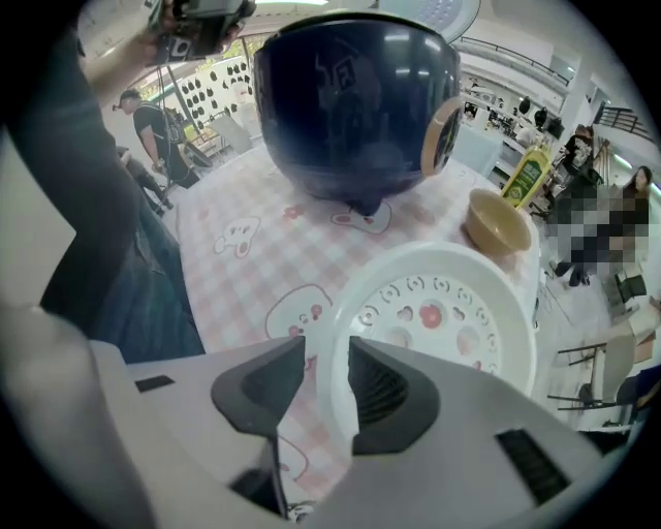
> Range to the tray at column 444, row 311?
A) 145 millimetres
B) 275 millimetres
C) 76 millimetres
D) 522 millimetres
A
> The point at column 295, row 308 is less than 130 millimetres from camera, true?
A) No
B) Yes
A
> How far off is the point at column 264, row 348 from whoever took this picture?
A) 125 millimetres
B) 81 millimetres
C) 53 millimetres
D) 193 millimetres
B
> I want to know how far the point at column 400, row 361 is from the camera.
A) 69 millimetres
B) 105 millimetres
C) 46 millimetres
A
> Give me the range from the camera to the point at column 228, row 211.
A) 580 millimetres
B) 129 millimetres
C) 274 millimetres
C
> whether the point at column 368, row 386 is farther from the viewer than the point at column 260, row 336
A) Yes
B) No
B
